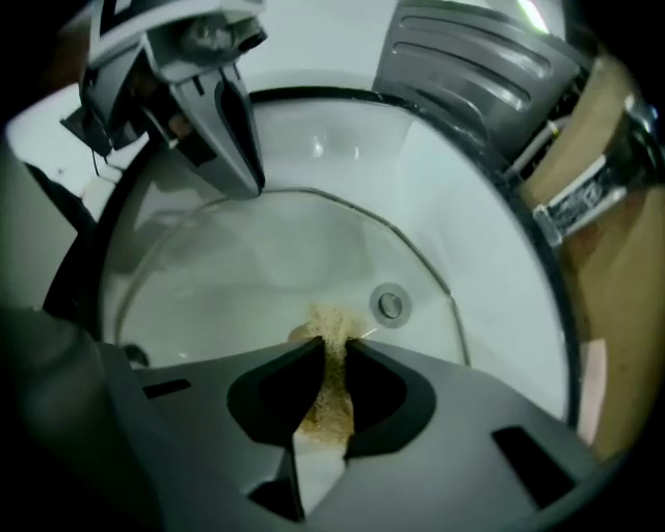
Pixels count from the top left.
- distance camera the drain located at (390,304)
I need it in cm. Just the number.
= 19.6
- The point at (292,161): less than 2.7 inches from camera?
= Nope.
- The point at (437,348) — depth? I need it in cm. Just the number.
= 16.8
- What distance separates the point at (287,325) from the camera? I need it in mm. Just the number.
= 141
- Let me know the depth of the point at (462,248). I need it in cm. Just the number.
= 15.3
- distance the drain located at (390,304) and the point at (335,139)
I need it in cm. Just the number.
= 22.4
